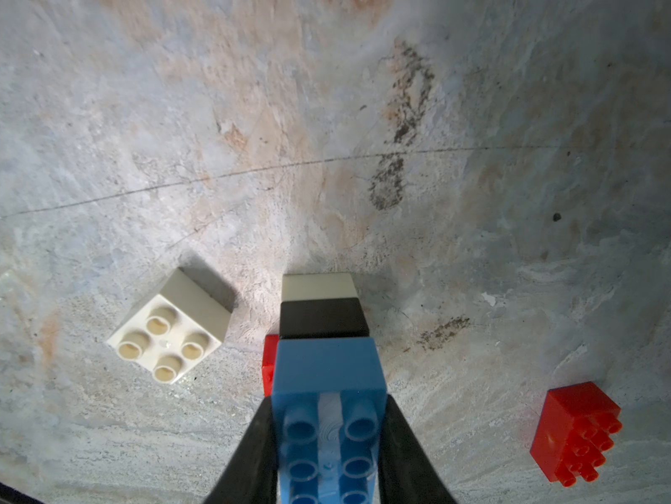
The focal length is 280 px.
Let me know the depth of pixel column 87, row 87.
3.5 inches
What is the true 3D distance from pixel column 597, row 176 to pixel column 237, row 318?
7.1 inches
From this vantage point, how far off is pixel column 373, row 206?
4.9 inches
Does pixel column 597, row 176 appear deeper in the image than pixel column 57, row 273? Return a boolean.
true
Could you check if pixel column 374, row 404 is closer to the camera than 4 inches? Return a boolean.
true
